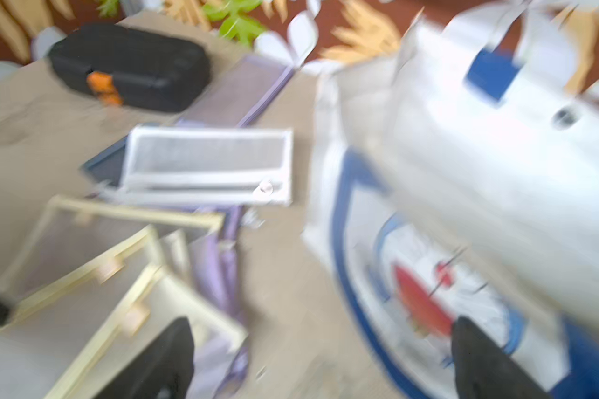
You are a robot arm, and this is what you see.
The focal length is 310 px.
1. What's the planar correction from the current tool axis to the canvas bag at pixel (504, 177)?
Right by 16.9 cm, then down by 6.0 cm.
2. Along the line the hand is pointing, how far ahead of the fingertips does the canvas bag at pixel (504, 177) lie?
19.2 cm.
